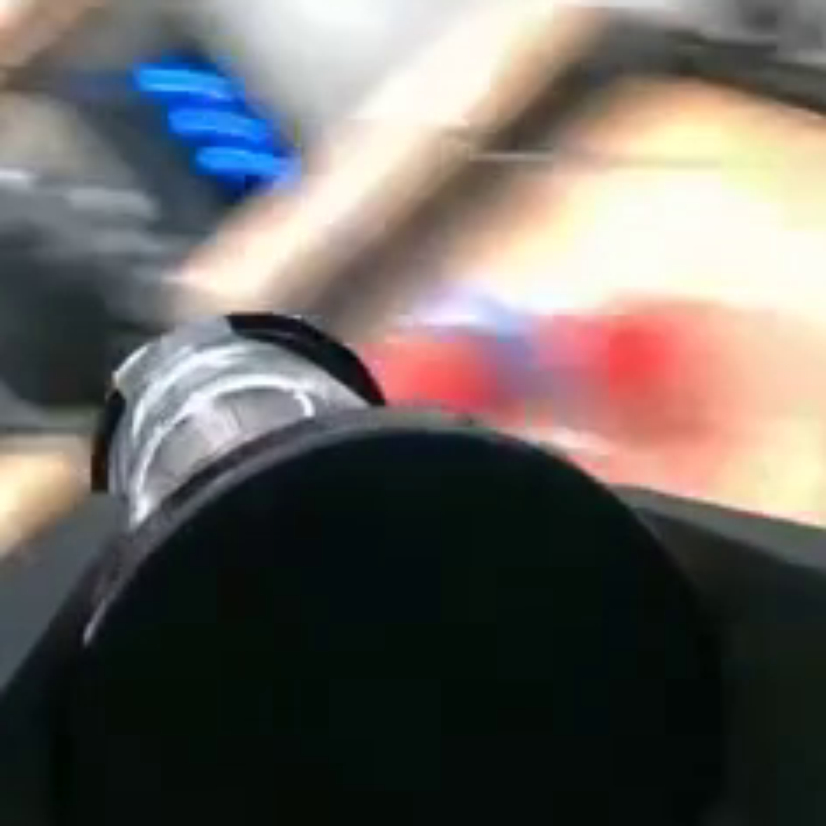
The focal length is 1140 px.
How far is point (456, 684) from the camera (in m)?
0.077
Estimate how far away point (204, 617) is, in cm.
7.4
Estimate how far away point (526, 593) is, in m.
0.077
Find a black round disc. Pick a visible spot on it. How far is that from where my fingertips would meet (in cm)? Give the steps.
Where the fingertips would meet: pixel (382, 550), depth ≈ 10.9 cm
Black round disc: pixel (393, 691), depth ≈ 7.6 cm
Forward = object depth − fingertip depth = 7.6 − 10.9 = -3.3 cm
Right of the fingertips ≈ -0.2 cm
Down from the fingertips ≈ 0.4 cm
Straight-line distance = √(forward² + right² + down²) = √((-3.3)² + (-0.2)² + 0.4²) = 3.3 cm
